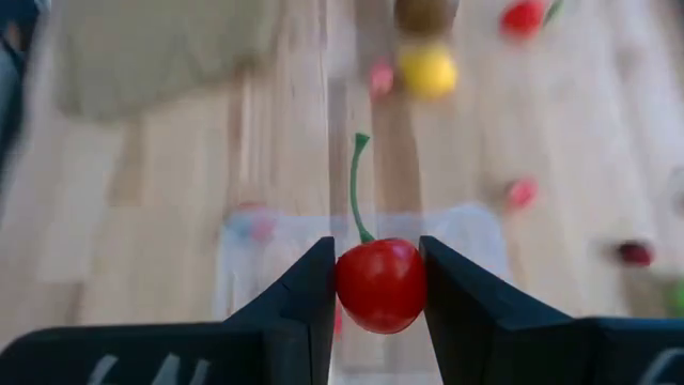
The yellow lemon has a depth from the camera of 12.9 inches.
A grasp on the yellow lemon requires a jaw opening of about 2.1 inches.
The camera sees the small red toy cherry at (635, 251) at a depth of 12.4 inches.
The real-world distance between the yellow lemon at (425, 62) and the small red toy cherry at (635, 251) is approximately 10.3 inches.
